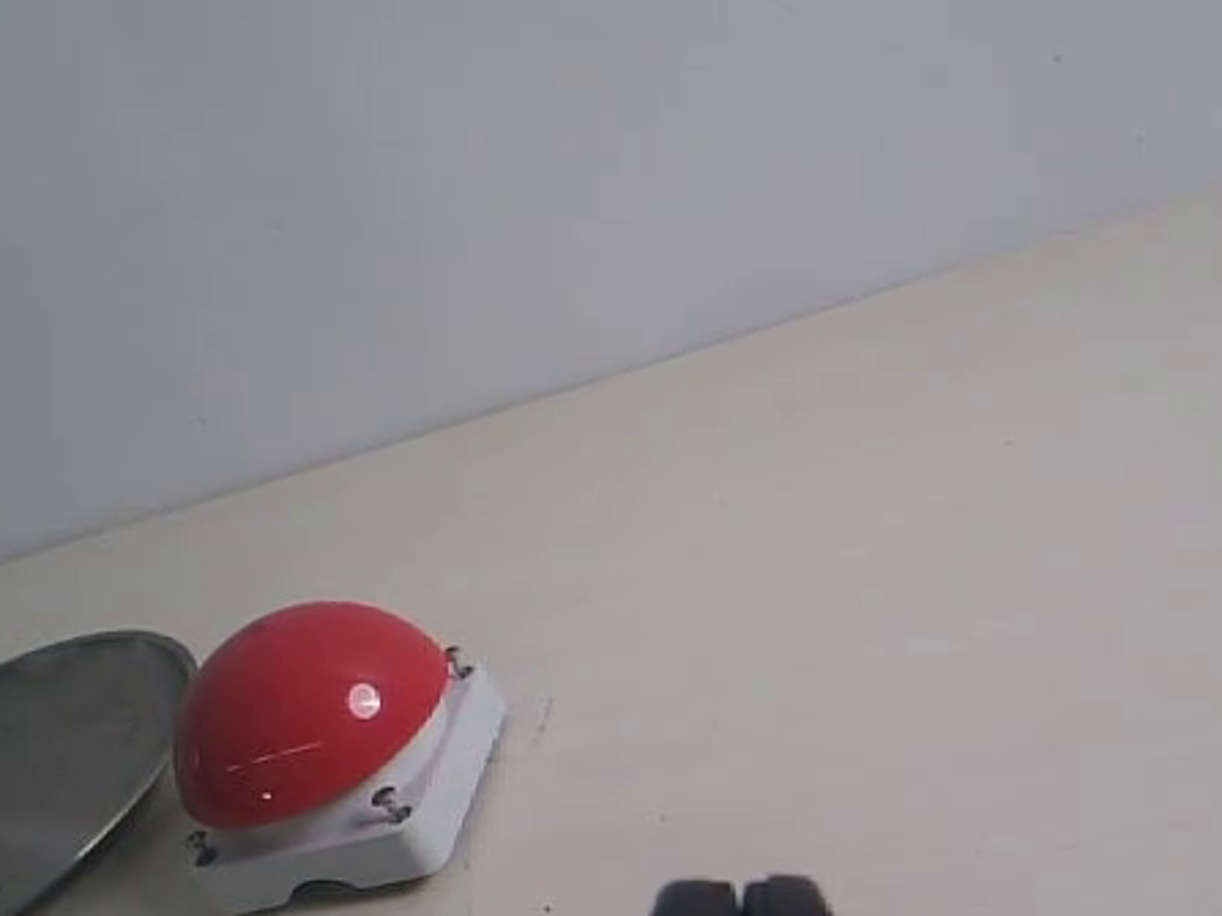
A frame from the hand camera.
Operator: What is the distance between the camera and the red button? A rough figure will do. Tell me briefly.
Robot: That's 42 cm.
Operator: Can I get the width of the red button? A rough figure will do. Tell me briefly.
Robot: Somewhere near 9 cm.
